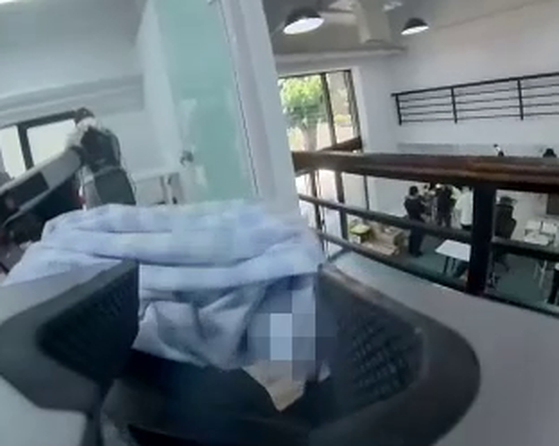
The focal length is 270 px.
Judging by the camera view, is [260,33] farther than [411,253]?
No

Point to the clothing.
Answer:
(183, 271)

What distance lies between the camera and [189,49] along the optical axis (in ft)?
3.691

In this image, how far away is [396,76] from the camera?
5.111 m

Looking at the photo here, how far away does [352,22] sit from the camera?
113.06 inches

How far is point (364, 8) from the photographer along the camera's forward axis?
266.8 centimetres

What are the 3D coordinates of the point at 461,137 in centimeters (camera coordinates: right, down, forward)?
(364.4, -144.5, 479.7)

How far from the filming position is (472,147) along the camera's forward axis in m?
4.771

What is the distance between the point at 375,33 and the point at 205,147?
3009mm

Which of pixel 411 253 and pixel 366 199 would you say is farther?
pixel 366 199

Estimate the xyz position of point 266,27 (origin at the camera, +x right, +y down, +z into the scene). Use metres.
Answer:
(-0.032, -0.736, 0.854)

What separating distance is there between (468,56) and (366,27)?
2586 millimetres

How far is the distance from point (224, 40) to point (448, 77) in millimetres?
5299

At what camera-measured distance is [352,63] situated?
455.1 centimetres

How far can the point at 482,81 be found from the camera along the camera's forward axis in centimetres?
391.0

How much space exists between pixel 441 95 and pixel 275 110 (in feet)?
17.291

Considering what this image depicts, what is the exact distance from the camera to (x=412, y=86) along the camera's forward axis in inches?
195.91

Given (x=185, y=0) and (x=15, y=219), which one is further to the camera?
(x=185, y=0)
